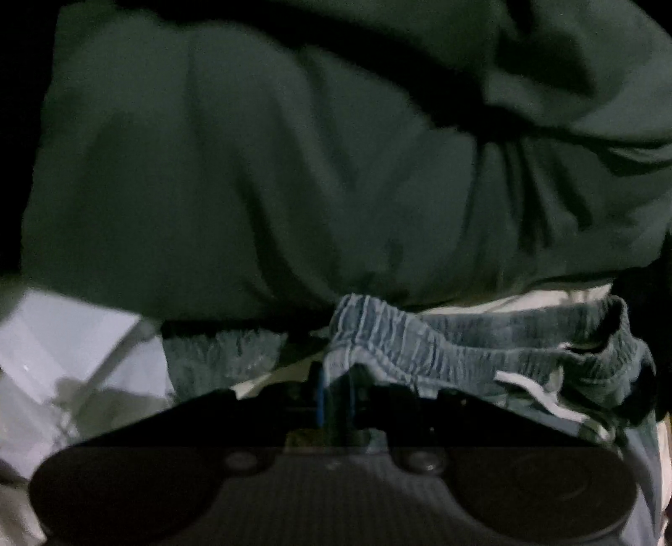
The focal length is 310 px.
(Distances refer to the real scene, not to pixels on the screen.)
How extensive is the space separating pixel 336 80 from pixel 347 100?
0.01m

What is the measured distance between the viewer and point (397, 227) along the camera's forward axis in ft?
0.53

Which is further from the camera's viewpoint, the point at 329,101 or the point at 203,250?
the point at 203,250

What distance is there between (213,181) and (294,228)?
45 millimetres

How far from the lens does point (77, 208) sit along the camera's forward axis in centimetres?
9.8

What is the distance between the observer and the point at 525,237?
19.7 centimetres

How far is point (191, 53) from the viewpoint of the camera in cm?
8.2

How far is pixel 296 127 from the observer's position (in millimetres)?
113

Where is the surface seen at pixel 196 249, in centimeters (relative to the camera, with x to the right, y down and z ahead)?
(-6.4, -2.4, 14.0)

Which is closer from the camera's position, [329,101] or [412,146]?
[329,101]

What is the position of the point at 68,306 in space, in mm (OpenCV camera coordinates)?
(-148, 5, 131)

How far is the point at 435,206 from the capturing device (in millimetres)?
161

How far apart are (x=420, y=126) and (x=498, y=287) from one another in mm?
160

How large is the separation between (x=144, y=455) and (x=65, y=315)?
0.430 feet

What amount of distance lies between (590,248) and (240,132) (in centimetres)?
33.9

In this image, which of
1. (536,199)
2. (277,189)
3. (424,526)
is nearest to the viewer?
(424,526)

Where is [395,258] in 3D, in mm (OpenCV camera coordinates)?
(39, -23, 176)

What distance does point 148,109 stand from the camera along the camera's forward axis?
0.09 meters

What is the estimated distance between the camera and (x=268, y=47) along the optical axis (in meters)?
0.09

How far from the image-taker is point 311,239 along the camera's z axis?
0.15 metres

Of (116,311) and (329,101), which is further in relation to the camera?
(116,311)

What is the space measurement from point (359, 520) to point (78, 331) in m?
0.17

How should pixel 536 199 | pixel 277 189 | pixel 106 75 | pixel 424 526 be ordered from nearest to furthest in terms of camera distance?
pixel 424 526 < pixel 106 75 < pixel 277 189 < pixel 536 199
